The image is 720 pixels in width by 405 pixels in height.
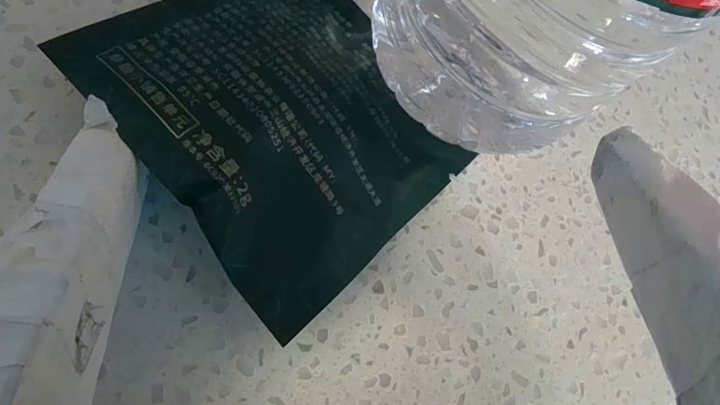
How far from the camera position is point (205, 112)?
0.121 metres

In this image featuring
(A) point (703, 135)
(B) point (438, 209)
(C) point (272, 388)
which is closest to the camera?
(C) point (272, 388)

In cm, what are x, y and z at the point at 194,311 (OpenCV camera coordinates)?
(-3.3, 2.2, 11.9)

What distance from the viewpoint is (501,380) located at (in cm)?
14.1

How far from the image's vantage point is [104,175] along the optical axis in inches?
3.80

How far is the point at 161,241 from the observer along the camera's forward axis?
0.121 meters

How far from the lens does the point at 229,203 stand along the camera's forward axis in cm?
11.9

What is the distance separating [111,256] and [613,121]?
6.15 inches

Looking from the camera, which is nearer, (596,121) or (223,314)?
(223,314)

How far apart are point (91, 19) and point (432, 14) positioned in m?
0.078

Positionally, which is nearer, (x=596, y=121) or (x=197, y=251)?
(x=197, y=251)

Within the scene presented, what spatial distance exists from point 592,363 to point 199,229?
10.2cm

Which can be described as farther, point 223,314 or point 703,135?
point 703,135

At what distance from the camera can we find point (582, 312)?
0.518ft

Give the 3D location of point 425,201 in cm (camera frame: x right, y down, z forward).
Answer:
(1.6, 0.0, 14.7)

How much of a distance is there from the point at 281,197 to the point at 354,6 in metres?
0.062

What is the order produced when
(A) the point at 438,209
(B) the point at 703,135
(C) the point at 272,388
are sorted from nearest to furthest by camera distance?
1. (C) the point at 272,388
2. (A) the point at 438,209
3. (B) the point at 703,135

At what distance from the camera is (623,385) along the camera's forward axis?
154 millimetres

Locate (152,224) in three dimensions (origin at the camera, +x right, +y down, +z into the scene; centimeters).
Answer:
(-4.3, 0.4, 12.1)

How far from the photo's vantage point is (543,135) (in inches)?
5.79

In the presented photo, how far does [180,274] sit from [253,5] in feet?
0.217

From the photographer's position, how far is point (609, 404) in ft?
0.495
